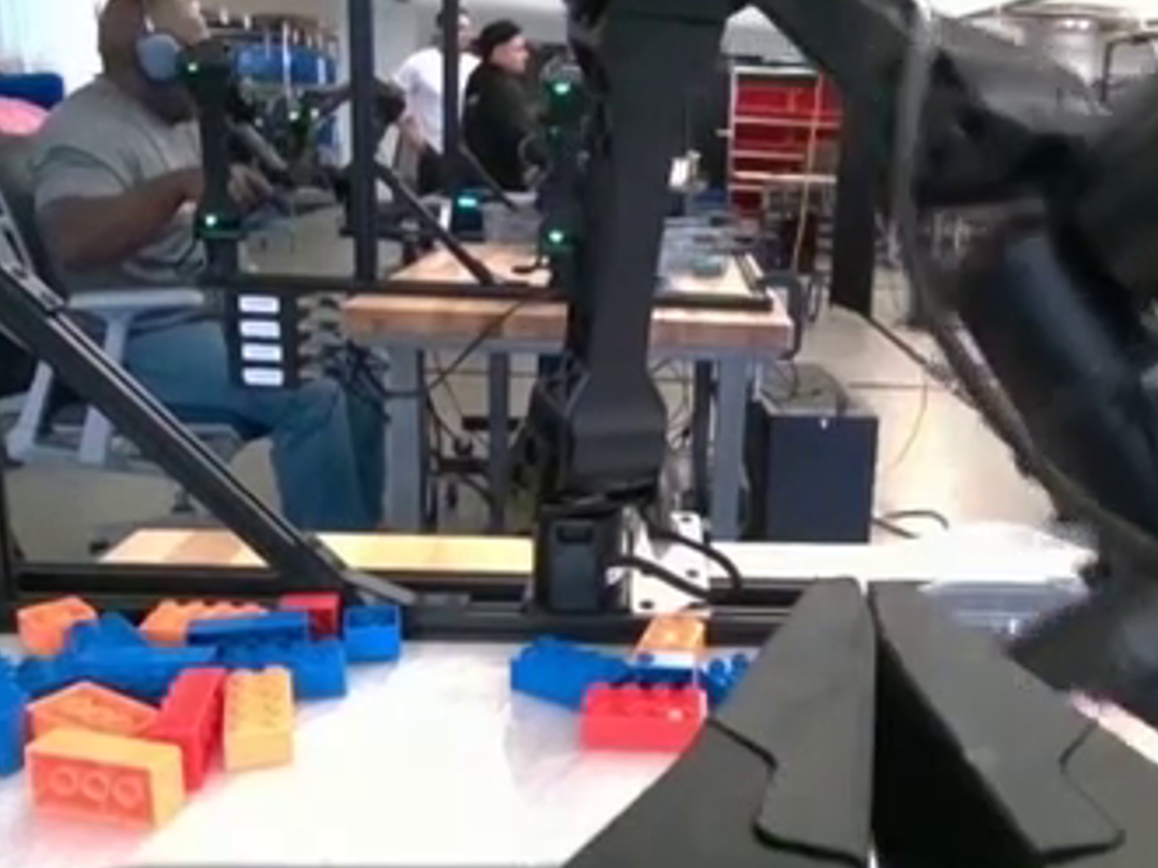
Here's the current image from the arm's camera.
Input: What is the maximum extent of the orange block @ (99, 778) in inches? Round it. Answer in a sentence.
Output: Along its longest axis, the orange block @ (99, 778) measures 3 in.
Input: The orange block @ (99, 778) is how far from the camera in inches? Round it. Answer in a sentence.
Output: The orange block @ (99, 778) appears at a camera distance of 20 in.
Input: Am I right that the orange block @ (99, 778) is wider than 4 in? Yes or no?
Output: no
